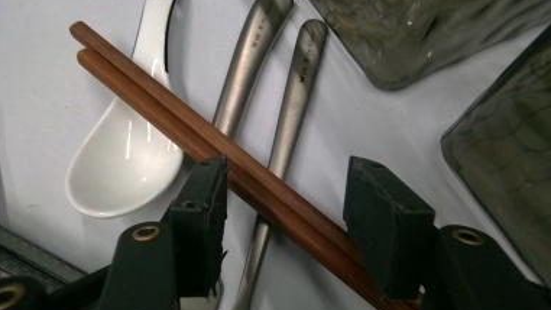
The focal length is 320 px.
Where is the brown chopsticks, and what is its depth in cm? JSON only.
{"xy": [188, 132], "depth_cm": 11.7}
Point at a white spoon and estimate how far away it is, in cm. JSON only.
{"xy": [119, 160], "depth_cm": 12.4}
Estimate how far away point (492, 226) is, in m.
0.11
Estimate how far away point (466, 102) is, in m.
0.13
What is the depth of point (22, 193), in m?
0.13
